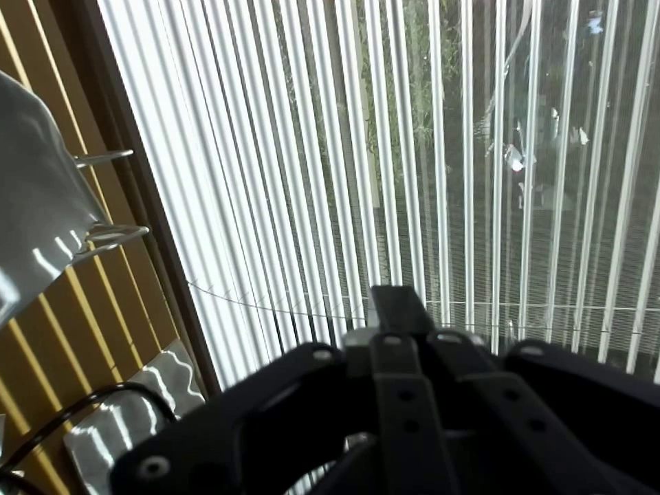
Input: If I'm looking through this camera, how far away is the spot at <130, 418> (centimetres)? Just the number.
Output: 47.1
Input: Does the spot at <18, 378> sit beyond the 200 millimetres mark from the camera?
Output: yes
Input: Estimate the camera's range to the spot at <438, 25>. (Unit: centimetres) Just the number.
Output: 37.4
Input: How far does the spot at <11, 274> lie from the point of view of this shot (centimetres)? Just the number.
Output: 18.6
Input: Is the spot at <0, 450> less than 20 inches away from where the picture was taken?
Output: yes
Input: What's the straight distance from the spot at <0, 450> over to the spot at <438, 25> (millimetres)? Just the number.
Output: 443
